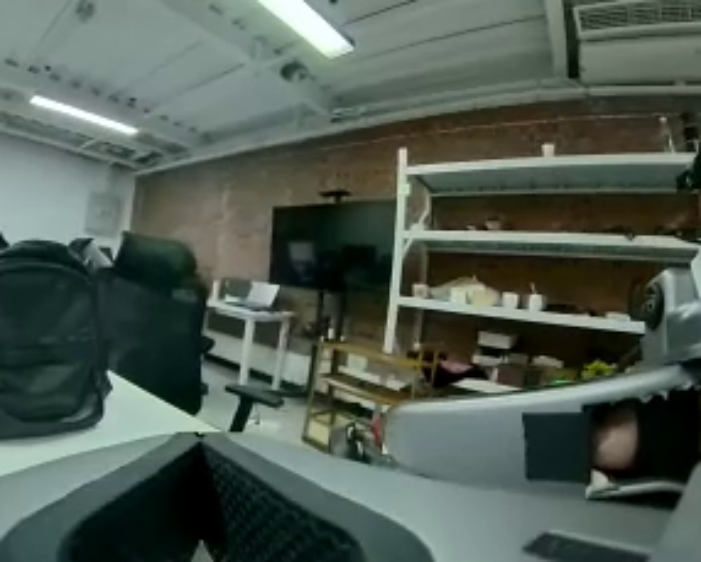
In the real scene, the point at x=199, y=11 and the point at x=258, y=285 are separated by 2.5 m, point to point.
Measured in 3D, the distance from the point at x=42, y=295 to the point at x=273, y=155 is 3.8 m.
From where the picture was taken, the point at x=42, y=295 is about 0.4 m away.
The distance between the lens and the point at x=118, y=214 is 4.4 m.
Between the point at x=302, y=6 and the point at x=273, y=155, the nearer to the camera turns out to be the point at x=302, y=6.
From the point at x=302, y=6 to the point at x=118, y=214 it is 4.1 m.
Measured from the camera, the point at x=258, y=285 is 3.6 m away.
Of the point at x=155, y=121 and the point at x=199, y=11, the shallower in depth is the point at x=199, y=11.
